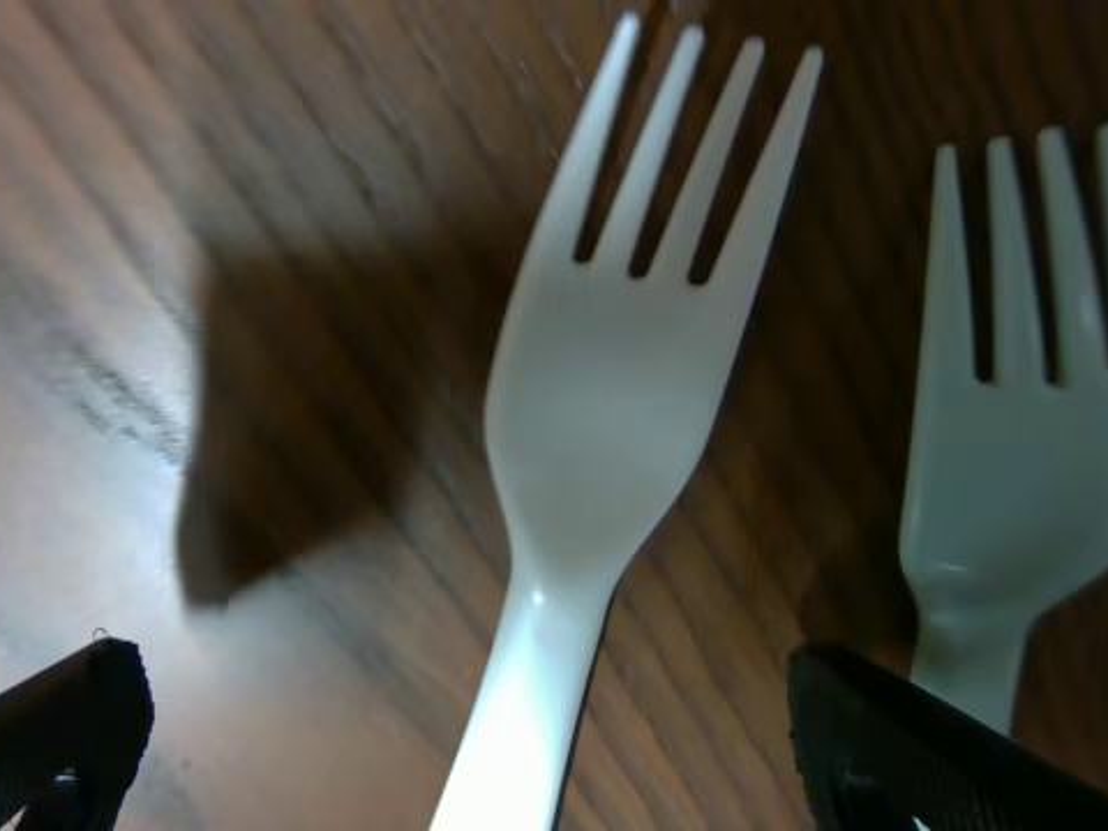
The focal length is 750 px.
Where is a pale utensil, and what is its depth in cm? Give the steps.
Pixel: (617, 347)
Edge pixels: (487, 395), (696, 462)
Apparent size = sqrt((696 - 487)^2 + (462 - 395)^2) = 219 px
Physical size ≈ 2.7 cm
Distance from the camera = focal length * physical size / apparent size = 750 * 2.7 / 219 = 9.2 cm
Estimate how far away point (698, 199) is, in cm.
8.0
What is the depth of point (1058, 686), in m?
0.102
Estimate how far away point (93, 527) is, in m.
0.101
